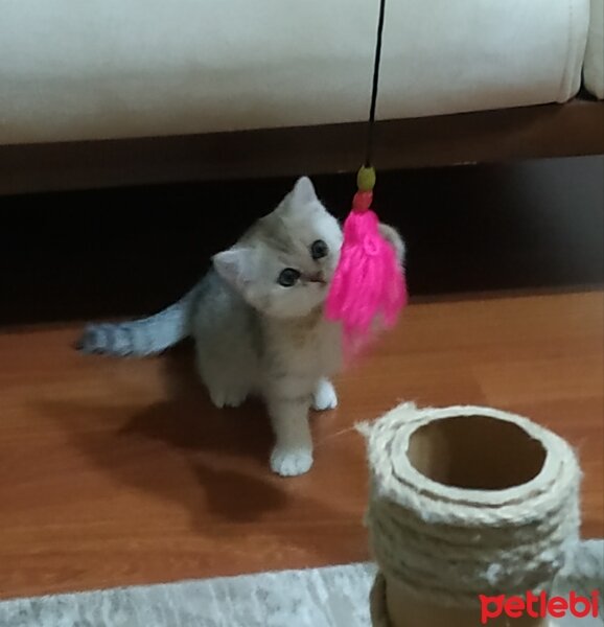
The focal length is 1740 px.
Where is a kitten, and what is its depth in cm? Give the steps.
Position in the image: (260, 324)
Endpoints: (213, 402), (323, 208)
Size in pixels = sqrt((323 - 213)^2 + (402 - 208)^2) = 223 px
Real size ≈ 16.4 cm
Distance from the camera = focal length * real size / size in pixels = 1740 * 16.4 / 223 = 128.0 cm
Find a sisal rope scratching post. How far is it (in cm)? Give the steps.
Position in the image: (465, 512)
Endpoints: (394, 625), (524, 418)
Size in pixels = sqrt((524 - 394)^2 + (625 - 418)^2) = 244 px
Real size ≈ 13.3 cm
Distance from the camera = focal length * real size / size in pixels = 1740 * 13.3 / 244 = 94.8 cm
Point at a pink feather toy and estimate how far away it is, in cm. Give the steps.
Position in the image: (366, 273)
Endpoints: (359, 348), (368, 168)
Size in pixels = sqrt((368 - 359)^2 + (348 - 168)^2) = 180 px
Real size ≈ 12.1 cm
Distance from the camera = focal length * real size / size in pixels = 1740 * 12.1 / 180 = 117.0 cm
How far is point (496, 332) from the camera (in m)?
1.495
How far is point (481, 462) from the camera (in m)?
1.011
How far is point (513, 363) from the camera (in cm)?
144.7
